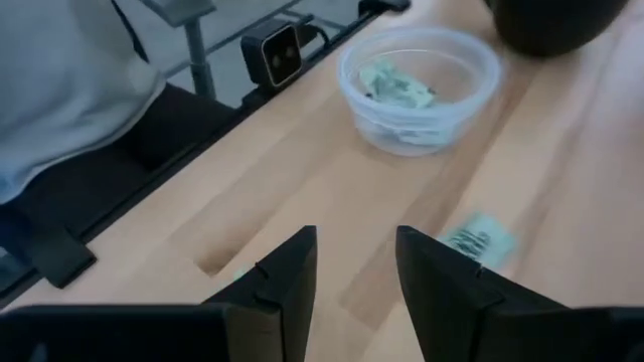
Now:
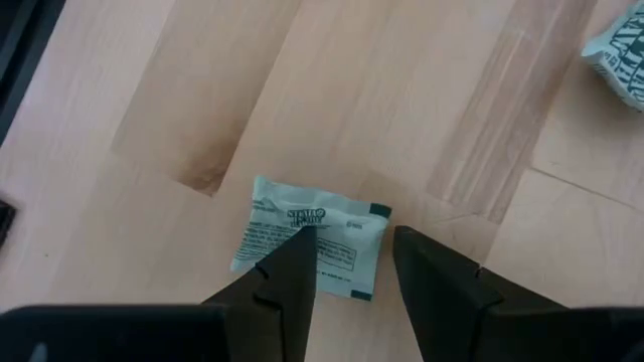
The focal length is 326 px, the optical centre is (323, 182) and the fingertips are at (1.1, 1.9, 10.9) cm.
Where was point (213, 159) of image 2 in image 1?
[221, 258]
